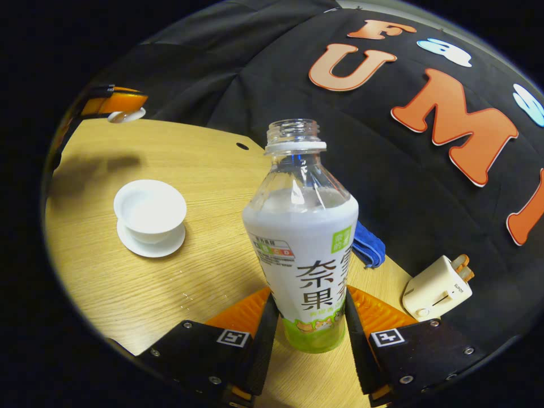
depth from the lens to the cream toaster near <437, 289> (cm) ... 21.0
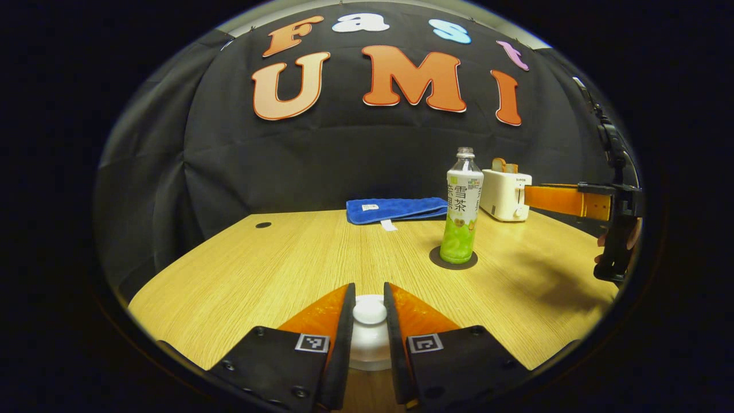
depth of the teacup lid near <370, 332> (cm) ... 8.9
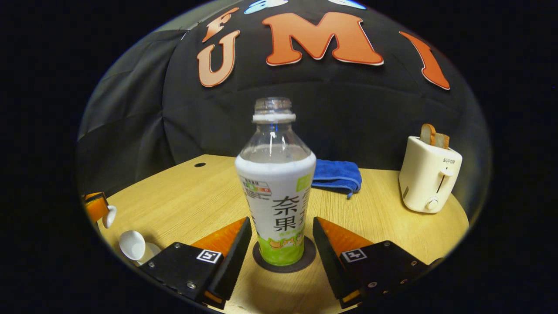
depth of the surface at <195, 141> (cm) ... 60.2
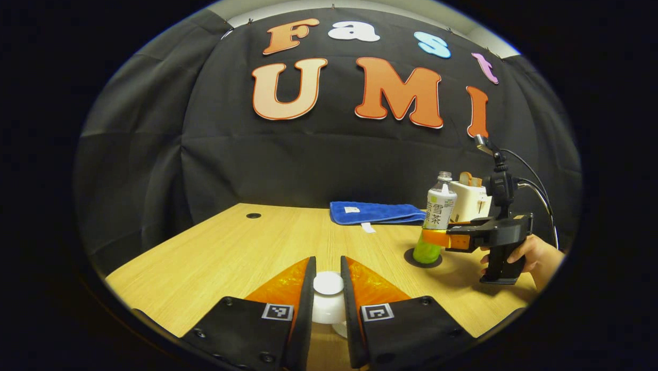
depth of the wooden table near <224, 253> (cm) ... 30.7
